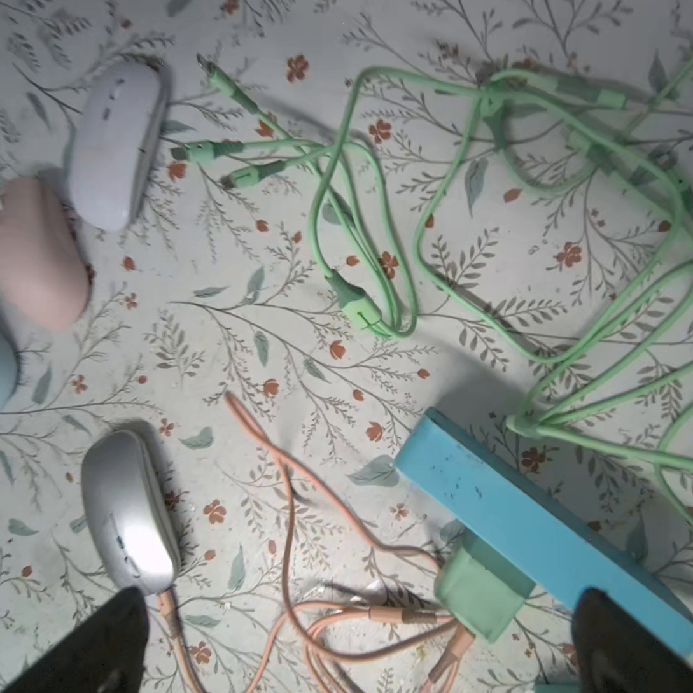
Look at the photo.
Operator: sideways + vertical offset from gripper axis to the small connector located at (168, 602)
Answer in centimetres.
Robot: Go 14.3 cm left and 18.8 cm down.
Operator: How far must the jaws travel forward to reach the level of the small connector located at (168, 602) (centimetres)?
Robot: Close to 14.2 cm.
